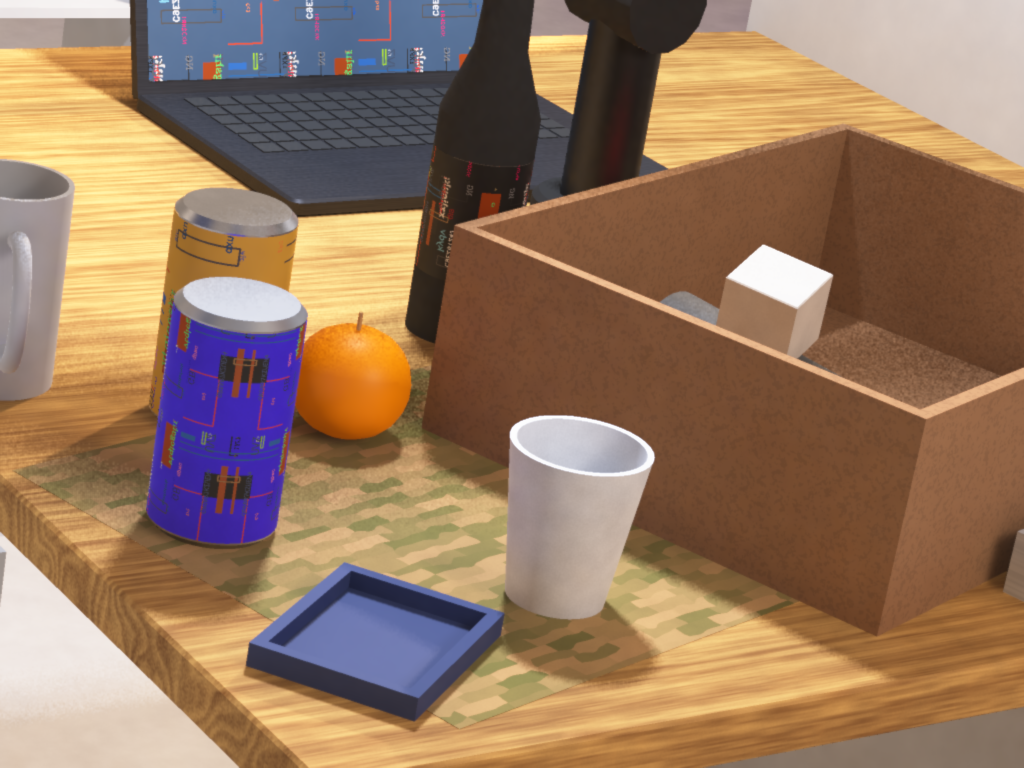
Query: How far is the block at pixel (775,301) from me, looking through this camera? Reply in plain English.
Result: 5.7 feet or so.
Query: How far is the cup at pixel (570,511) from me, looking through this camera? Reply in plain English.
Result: 5.1 feet or so.
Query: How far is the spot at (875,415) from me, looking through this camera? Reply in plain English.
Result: 5.2 feet or so.
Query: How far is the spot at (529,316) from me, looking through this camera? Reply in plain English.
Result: 5.6 feet or so.
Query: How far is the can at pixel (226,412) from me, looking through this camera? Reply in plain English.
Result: 5.1 feet or so.
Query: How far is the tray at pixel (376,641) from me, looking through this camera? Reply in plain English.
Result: 5.0 feet or so.
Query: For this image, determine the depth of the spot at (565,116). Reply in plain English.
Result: It's 7.6 feet away.
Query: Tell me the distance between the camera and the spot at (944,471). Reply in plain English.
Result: About 5.3 feet.
